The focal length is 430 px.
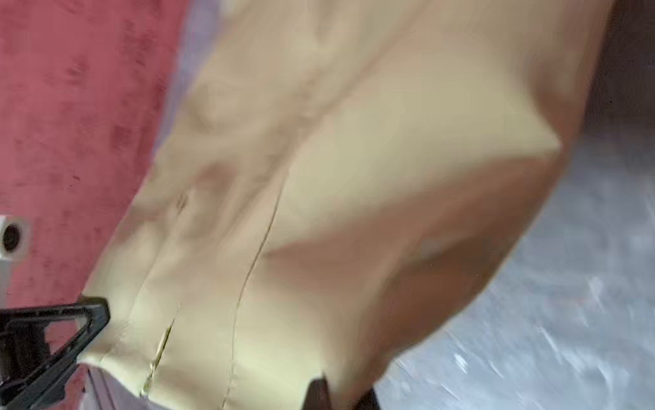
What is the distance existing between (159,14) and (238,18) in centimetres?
28.9

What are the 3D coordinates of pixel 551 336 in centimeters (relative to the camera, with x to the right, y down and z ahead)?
(10.0, 5.4, 19.7)

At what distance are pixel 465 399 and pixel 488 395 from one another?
0.043 ft

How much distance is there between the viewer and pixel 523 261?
0.209m

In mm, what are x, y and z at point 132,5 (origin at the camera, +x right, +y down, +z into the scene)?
(-294, -281, 625)

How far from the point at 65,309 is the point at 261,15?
0.928 feet

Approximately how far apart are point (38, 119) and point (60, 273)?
216 millimetres

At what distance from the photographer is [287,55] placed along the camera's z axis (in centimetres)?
34.7

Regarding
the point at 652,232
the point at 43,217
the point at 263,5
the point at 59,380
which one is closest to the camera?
the point at 652,232

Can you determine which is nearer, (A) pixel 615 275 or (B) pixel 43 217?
(A) pixel 615 275

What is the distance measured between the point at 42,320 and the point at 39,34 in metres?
0.423

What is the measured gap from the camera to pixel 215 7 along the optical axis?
522mm

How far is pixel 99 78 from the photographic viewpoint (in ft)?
2.045

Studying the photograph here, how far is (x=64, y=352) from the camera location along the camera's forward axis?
317 mm

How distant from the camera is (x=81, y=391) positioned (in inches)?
28.13

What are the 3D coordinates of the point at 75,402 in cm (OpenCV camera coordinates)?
(-40.2, 28.9, 71.8)

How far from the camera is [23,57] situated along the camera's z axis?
56.1 cm

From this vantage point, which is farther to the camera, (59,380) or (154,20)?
(154,20)

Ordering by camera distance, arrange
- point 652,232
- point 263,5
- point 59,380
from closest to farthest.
point 652,232 < point 59,380 < point 263,5

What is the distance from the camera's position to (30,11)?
0.553 metres

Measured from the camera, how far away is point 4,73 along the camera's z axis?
1.815 ft

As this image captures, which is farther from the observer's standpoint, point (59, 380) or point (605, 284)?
point (59, 380)

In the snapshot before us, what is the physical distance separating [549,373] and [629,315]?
0.042 metres
